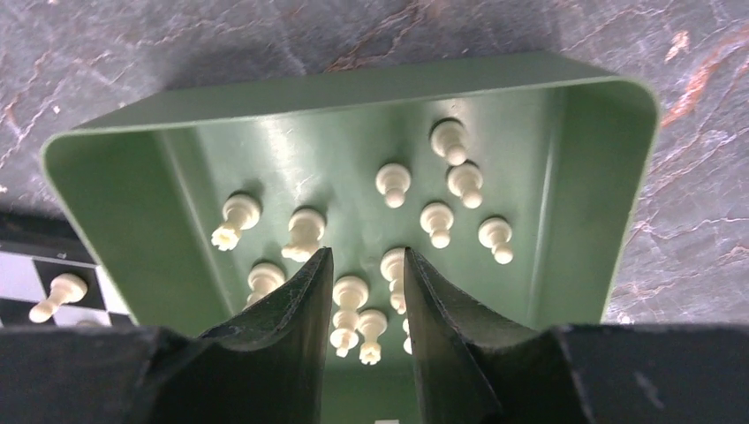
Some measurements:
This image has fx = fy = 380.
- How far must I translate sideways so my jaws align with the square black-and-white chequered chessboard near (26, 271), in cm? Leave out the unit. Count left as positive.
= 17.7
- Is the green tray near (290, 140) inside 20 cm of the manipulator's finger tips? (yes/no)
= Yes.
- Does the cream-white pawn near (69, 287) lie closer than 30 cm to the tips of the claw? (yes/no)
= Yes.
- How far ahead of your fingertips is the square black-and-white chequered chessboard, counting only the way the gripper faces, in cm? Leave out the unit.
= 2.1
